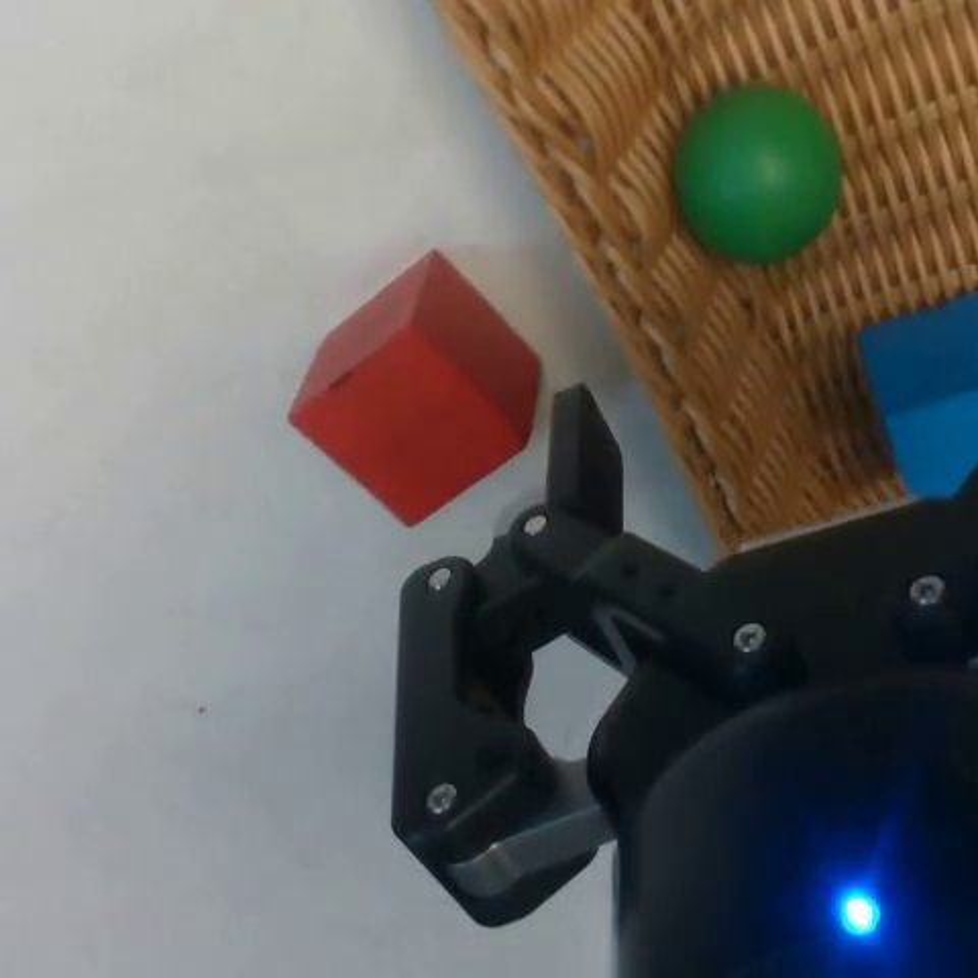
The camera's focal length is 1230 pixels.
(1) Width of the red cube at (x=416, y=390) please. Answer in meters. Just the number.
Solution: 0.07
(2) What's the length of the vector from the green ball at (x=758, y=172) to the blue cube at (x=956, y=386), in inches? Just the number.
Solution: 3
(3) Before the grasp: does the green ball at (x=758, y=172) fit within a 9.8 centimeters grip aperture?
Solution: Yes
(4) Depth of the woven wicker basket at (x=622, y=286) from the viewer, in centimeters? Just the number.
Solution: 31
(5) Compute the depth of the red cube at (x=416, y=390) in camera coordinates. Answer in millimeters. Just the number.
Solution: 339
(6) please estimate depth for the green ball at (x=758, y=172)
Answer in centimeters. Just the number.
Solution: 31
